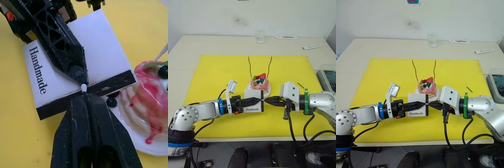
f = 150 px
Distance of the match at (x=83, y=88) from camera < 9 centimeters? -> no
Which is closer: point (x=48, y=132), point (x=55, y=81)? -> point (x=55, y=81)
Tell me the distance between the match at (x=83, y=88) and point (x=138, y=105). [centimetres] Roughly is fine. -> 9 centimeters
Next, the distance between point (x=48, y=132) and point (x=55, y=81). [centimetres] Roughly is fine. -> 8 centimeters
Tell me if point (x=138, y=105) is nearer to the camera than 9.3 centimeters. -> no
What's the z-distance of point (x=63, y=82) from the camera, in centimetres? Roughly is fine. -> 13 centimeters
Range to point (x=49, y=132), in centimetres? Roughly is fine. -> 17 centimeters
